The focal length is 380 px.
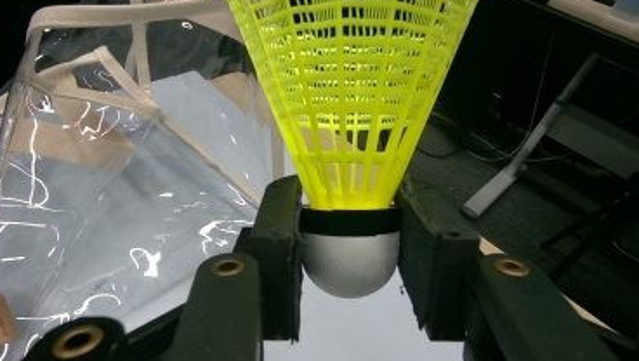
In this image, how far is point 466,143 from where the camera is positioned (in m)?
1.720

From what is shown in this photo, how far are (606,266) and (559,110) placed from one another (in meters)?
0.564

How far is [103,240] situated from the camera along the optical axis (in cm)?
31.7

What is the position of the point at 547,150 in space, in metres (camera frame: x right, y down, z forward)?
(0.942, -0.125, 1.554)

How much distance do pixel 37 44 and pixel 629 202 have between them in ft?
3.582

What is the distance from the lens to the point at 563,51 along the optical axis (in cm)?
139.4

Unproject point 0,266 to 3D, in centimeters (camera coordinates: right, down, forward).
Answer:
(-23.6, 6.4, 27.5)

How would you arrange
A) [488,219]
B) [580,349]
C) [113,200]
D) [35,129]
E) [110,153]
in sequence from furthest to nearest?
[488,219]
[113,200]
[110,153]
[35,129]
[580,349]

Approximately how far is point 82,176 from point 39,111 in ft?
0.346

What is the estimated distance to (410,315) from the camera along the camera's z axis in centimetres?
32.3

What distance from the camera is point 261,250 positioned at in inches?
2.89

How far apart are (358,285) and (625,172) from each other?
1.596 meters

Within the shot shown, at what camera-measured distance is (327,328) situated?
0.300m

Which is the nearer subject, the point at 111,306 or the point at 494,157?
the point at 111,306

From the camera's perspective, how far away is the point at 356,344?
0.968 feet

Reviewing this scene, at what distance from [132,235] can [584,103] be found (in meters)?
1.535

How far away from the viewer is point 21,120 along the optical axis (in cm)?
25.7

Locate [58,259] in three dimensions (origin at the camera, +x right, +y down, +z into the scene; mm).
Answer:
(-206, 63, 294)

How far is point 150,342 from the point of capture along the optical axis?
62mm

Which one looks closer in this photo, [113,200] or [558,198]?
[113,200]

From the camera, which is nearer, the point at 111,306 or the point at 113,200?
the point at 111,306

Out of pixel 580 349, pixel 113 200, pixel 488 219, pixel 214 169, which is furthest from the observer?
pixel 488 219

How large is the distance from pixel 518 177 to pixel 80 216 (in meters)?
1.662
